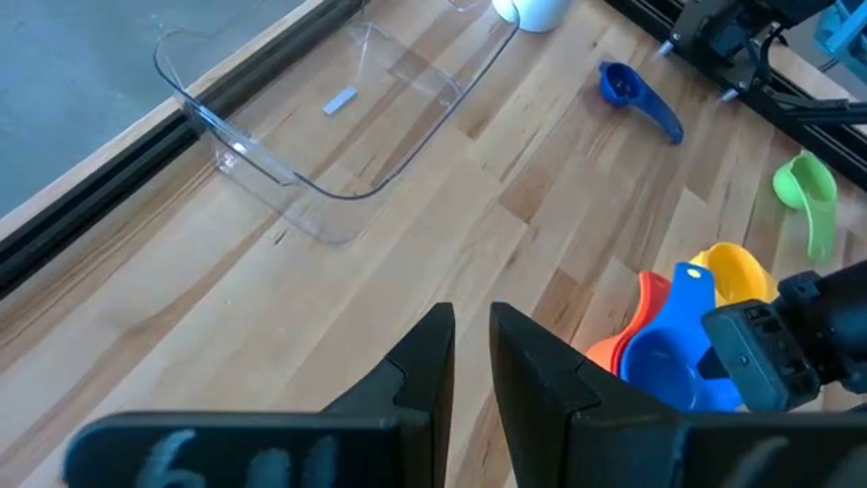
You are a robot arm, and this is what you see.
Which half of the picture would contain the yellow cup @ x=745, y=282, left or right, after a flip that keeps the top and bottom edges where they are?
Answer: left
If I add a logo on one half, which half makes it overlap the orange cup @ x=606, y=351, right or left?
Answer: right
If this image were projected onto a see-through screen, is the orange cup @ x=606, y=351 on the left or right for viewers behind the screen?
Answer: left
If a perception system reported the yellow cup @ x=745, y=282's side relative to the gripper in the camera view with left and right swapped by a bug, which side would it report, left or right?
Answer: left
